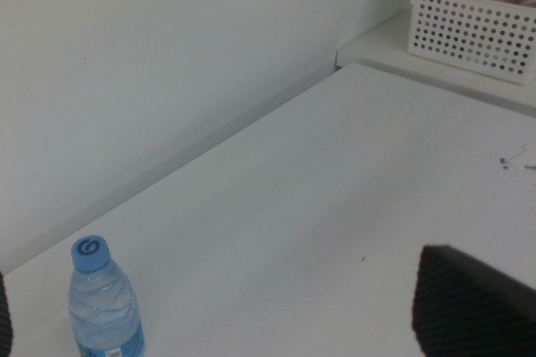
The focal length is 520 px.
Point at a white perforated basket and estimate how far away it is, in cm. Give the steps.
Location: (491, 37)
Opposite edges: (474, 71), (488, 0)
Span in the image = √((488 - 474)² + (71 - 0)²) = 72 px
True span ≈ 12.4 cm
Distance from the camera = focal length × true span / span in the image = 520 × 12.4 / 72 = 89.6 cm
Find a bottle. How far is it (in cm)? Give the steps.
Location: (103, 305)
Opposite edges: (70, 312), (136, 299)
Span in the image = √((136 - 70)² + (312 - 299)²) = 67 px
True span ≈ 6.1 cm
Distance from the camera = focal length × true span / span in the image = 520 × 6.1 / 67 = 47.3 cm
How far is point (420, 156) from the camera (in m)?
0.754
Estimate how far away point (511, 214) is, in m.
0.651
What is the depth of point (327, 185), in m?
0.720
